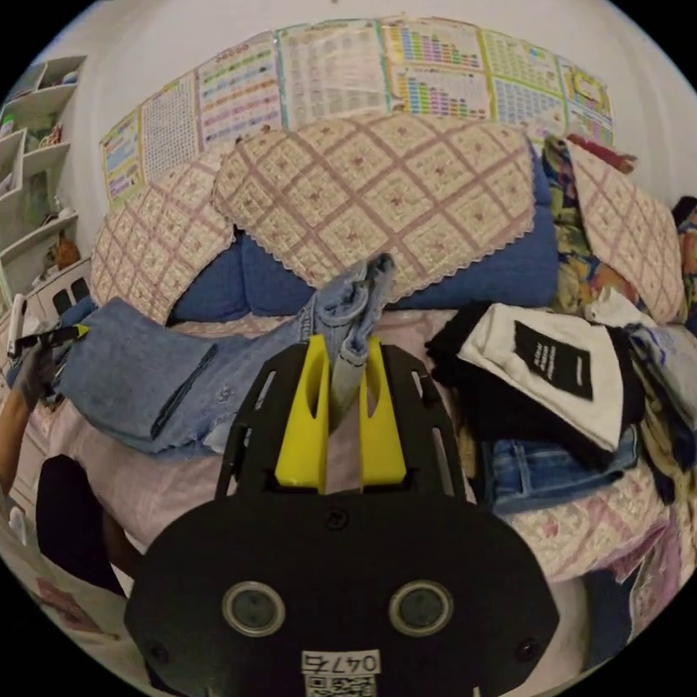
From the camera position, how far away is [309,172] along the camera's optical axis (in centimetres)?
72.6

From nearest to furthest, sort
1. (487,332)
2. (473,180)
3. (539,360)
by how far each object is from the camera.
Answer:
1. (539,360)
2. (487,332)
3. (473,180)

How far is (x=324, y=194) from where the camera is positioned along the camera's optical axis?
0.742 m

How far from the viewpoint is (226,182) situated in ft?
2.679

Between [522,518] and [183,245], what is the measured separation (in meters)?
1.464

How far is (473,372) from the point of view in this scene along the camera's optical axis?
41.1 cm

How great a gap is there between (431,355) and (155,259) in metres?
1.298

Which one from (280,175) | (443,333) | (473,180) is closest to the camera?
(443,333)

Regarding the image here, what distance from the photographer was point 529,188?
63.0 cm

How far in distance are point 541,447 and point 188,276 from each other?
4.319 feet

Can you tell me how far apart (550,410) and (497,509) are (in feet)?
0.616

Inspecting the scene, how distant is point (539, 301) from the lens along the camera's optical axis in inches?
30.60

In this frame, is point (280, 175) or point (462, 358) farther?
point (280, 175)

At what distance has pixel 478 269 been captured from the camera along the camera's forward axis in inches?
28.68

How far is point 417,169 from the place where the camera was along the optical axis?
0.670m

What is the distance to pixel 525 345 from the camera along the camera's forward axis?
0.408 meters

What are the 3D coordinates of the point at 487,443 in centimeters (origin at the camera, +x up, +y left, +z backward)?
(-16.9, -24.3, -35.2)

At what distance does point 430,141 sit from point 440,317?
26.13 inches

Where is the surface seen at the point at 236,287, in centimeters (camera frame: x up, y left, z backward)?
(27.0, 50.8, -97.8)

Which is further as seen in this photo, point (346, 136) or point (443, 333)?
point (346, 136)

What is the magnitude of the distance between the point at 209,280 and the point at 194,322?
0.253 meters

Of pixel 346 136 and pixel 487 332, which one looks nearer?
pixel 487 332

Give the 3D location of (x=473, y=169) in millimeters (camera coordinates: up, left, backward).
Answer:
(655, -461, -641)
